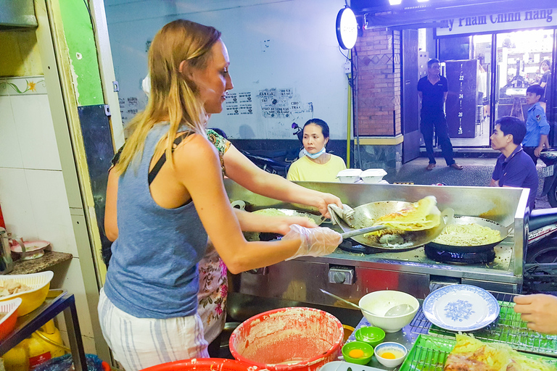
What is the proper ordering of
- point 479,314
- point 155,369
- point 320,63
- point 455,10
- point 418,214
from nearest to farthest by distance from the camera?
point 155,369 → point 479,314 → point 418,214 → point 455,10 → point 320,63

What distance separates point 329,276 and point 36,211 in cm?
203

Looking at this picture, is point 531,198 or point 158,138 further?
point 531,198

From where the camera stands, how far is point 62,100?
8.36 ft

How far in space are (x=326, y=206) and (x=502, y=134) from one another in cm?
235

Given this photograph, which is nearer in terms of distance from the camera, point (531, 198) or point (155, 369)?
point (155, 369)

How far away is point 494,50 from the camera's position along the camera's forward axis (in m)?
9.28

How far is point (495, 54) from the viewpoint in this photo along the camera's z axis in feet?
30.5

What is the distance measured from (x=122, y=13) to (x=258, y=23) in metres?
3.15

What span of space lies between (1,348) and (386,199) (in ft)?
7.63

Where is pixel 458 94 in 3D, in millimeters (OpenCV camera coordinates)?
(4307, -2184, 10297)

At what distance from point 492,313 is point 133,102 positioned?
9.21 m

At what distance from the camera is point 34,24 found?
97.2 inches

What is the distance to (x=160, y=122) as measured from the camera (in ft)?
4.88

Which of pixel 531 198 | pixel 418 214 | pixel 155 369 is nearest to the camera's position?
pixel 155 369

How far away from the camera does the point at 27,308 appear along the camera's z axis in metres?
2.14

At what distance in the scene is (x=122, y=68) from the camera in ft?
30.8

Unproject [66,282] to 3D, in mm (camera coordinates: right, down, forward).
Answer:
(-1468, 675, 2969)

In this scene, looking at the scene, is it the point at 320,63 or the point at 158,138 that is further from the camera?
the point at 320,63

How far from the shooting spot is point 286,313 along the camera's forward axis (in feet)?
6.06

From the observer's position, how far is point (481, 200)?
2713 millimetres

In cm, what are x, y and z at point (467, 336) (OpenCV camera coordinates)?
(69, 55, 157)

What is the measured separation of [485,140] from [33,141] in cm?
1012
